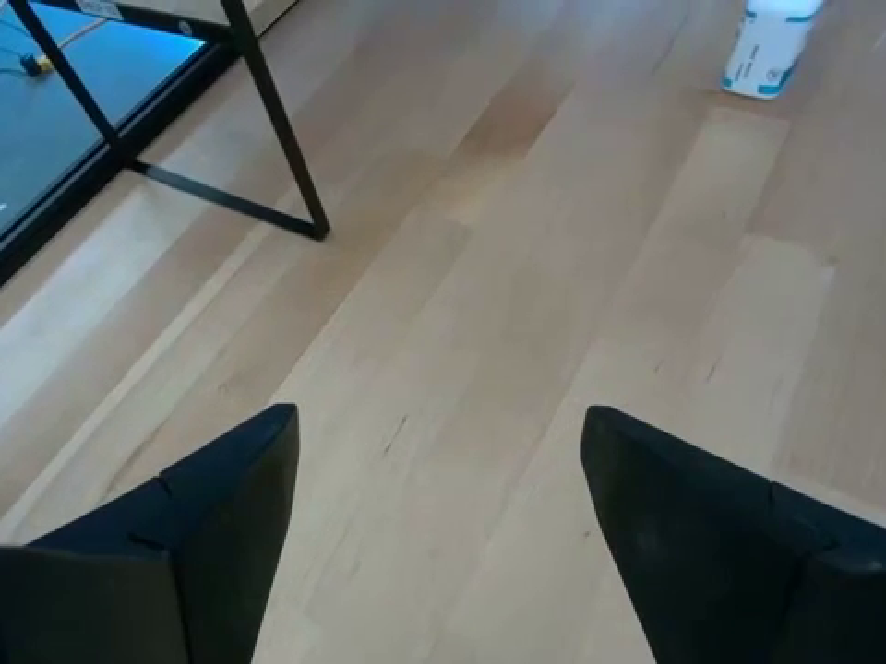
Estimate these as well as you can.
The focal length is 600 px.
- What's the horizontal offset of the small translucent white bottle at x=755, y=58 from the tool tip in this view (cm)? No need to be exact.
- Right: 22 cm
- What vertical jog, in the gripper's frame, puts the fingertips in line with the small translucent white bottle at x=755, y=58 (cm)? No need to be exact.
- Up: 9 cm
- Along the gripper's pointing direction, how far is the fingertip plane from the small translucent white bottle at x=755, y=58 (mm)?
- 311 mm
